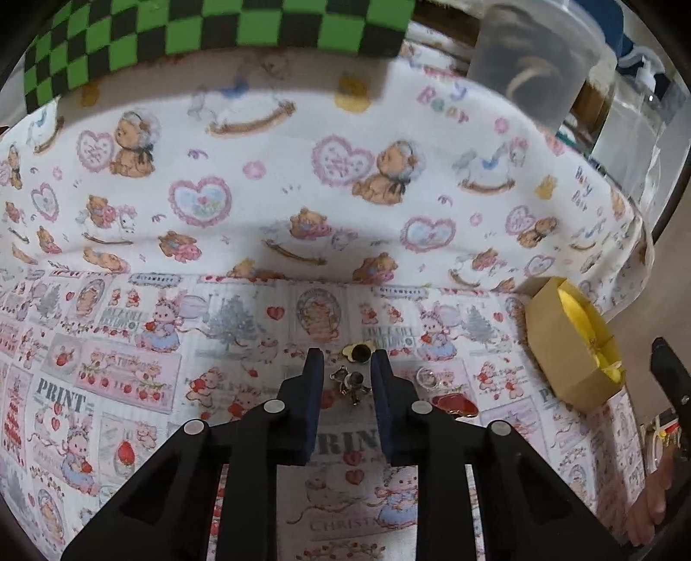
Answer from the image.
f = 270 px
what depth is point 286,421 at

2.9in

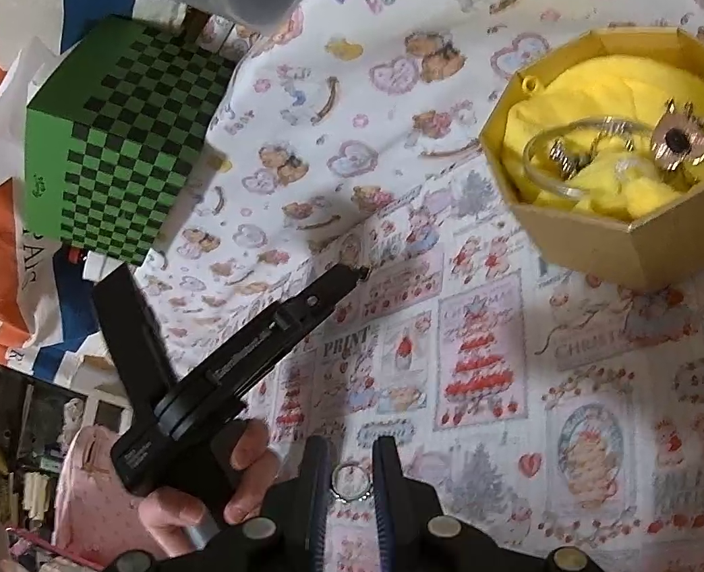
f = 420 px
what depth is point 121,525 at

15.2in

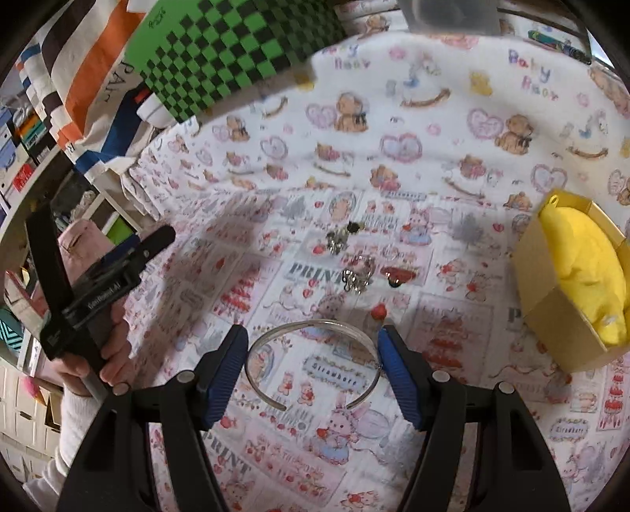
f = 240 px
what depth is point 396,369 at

3.6in

